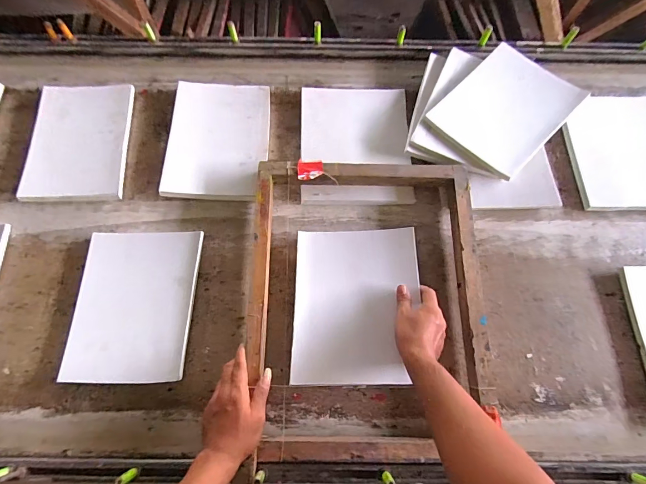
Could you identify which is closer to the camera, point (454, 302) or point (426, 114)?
point (454, 302)

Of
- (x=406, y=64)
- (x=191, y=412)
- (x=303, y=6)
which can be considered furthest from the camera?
(x=303, y=6)

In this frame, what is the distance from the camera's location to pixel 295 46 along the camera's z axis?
2.598 feet

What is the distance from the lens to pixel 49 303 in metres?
0.629

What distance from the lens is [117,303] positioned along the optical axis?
623 millimetres

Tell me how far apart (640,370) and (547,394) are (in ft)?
0.526

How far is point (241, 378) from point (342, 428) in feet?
0.622

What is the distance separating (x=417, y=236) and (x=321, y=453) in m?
0.406

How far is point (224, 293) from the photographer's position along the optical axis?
0.651 m

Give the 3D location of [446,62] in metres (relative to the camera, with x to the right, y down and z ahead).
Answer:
(0.265, -0.384, 0.764)

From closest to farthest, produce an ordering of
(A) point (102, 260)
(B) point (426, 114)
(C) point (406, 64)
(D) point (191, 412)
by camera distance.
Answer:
(D) point (191, 412)
(A) point (102, 260)
(B) point (426, 114)
(C) point (406, 64)

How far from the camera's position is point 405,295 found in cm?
60.4

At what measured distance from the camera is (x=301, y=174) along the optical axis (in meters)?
0.667

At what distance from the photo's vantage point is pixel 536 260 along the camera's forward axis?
0.666 metres

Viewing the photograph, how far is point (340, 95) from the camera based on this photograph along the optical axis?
755mm

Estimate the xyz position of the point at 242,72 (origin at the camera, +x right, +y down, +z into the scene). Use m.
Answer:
(-0.180, -0.379, 0.792)

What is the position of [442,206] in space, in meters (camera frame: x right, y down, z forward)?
(0.235, -0.069, 0.701)

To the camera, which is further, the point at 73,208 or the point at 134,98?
the point at 134,98

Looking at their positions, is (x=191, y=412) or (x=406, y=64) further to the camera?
(x=406, y=64)

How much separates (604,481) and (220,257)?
700 millimetres

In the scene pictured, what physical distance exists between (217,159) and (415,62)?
488mm

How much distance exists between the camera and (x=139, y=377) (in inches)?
22.81

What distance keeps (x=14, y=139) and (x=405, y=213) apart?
0.803 meters
